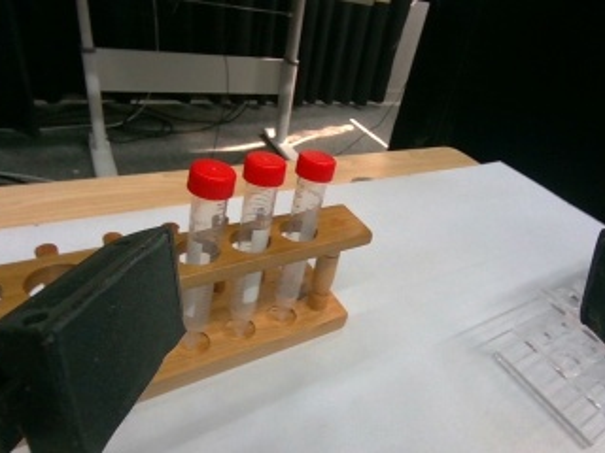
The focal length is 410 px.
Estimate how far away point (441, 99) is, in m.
1.500
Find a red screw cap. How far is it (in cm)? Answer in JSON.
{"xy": [212, 174], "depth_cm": 18.4}
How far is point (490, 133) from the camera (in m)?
1.437
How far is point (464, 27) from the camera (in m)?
1.359
